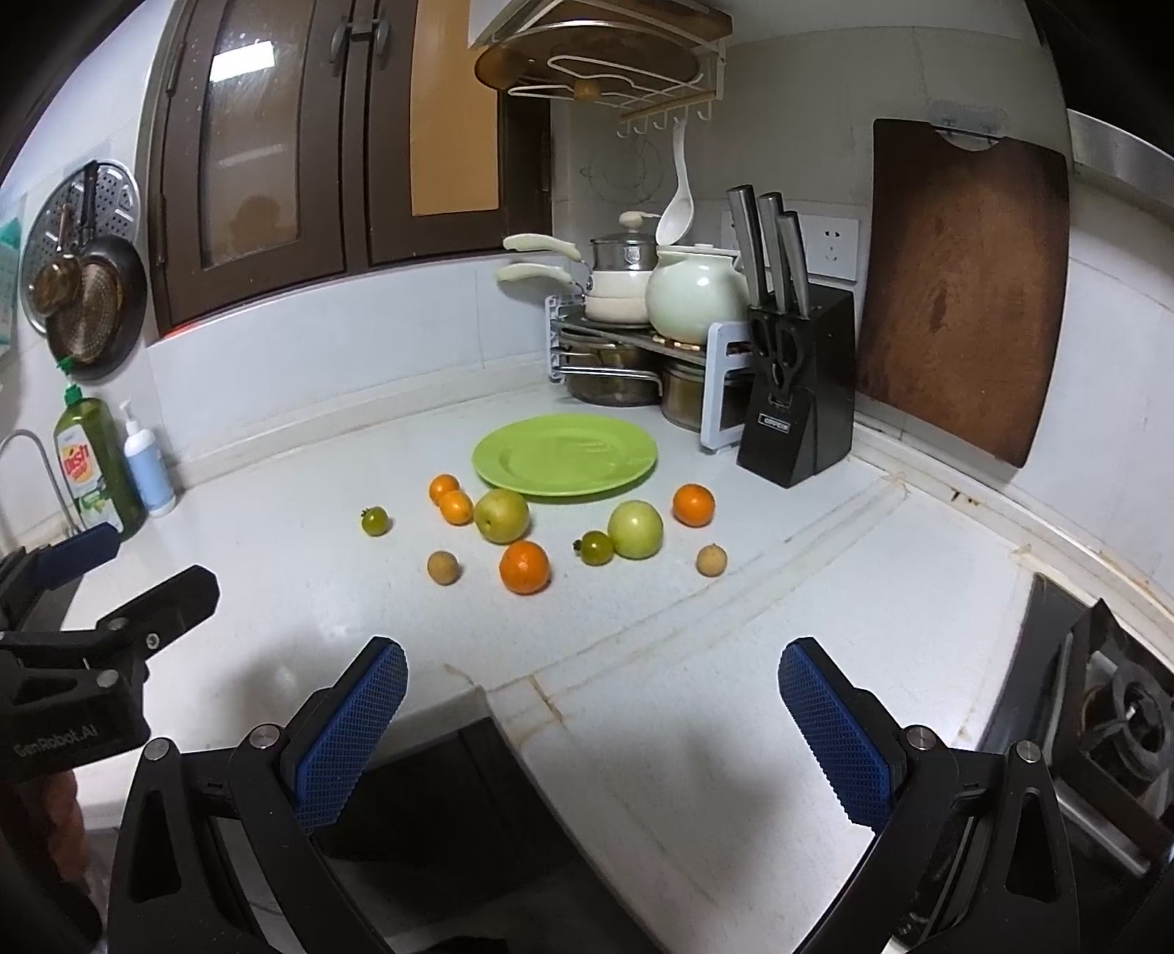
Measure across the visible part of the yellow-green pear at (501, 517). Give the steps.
Real size ≈ 5.1 cm
Edges: (473, 517), (530, 517)
Size in pixels = 530 − 473 = 57 px
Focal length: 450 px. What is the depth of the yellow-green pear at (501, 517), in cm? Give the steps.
Depth = focal length × real size / size in pixels = 450 × 5.1 / 57 = 40.3 cm
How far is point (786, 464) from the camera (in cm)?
48.3
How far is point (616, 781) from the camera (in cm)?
21.8
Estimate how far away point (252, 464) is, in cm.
57.8
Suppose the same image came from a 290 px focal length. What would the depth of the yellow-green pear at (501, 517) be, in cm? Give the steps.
Depth = focal length × real size / size in pixels = 290 × 5.1 / 57 = 25.9 cm
